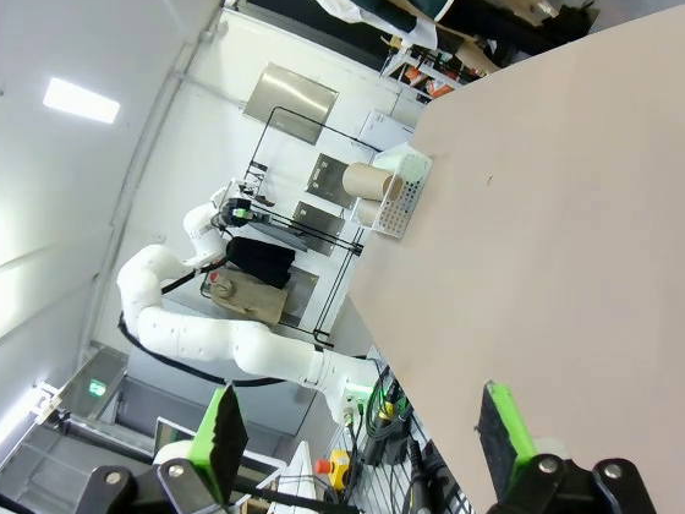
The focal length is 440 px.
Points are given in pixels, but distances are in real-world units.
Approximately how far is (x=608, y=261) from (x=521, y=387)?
6.13 inches

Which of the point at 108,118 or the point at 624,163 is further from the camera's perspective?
the point at 108,118

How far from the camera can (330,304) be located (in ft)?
14.588

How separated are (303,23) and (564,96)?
4207 mm

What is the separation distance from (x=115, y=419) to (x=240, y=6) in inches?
187.00

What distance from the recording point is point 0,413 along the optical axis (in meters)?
2.637

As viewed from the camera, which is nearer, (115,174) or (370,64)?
(115,174)

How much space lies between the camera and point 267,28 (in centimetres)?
401.8

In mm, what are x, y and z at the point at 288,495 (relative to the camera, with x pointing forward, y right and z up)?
(752, -106, -447)

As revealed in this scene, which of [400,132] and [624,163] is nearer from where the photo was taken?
[624,163]

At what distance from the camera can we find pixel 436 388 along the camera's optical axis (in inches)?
22.93

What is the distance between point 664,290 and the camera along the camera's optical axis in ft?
0.943

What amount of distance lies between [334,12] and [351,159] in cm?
216.4

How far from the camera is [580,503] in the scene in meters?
0.080

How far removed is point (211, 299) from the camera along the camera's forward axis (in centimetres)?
409.7

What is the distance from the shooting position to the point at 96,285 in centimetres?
405.4

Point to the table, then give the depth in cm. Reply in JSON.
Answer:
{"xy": [601, 201], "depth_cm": 39.9}

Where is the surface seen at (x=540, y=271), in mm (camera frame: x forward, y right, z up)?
(464, 221, -15)
